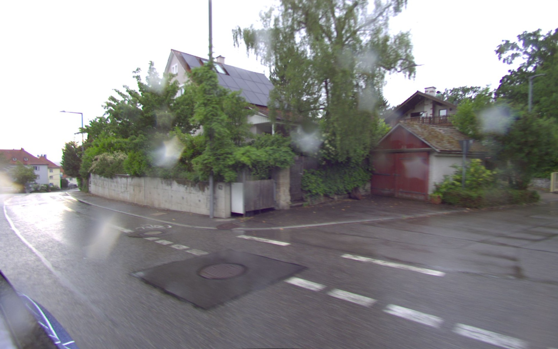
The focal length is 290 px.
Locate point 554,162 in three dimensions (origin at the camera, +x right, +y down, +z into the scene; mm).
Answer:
(13665, -536, 14155)

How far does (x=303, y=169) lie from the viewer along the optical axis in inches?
464

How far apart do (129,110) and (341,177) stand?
33.3 ft

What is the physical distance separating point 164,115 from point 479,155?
15.8 m

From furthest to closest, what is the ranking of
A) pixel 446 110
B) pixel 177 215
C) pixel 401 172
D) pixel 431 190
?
pixel 446 110
pixel 401 172
pixel 431 190
pixel 177 215

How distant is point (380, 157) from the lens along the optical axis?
1533cm

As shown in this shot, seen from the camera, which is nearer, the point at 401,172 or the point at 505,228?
the point at 505,228

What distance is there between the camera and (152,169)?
13.3m

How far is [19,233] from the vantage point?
8.08 meters

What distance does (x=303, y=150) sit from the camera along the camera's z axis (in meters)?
11.9

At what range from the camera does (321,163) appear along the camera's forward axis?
12.4 meters

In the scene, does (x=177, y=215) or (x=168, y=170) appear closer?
(x=177, y=215)

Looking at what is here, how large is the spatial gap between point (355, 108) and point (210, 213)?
641 centimetres

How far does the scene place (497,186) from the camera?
1320 centimetres

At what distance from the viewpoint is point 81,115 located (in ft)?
99.7

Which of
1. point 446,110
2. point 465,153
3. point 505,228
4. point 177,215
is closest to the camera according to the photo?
point 505,228

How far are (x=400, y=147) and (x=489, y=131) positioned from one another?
5852 mm

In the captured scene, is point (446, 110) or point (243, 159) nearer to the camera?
point (243, 159)

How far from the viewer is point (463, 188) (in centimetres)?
1262

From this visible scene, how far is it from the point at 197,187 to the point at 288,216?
373 cm

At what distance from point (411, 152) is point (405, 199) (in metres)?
2.20

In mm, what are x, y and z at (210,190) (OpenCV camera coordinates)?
(-2305, 580, 10374)

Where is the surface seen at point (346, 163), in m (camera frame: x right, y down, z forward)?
(3.44, -0.48, 13.83)
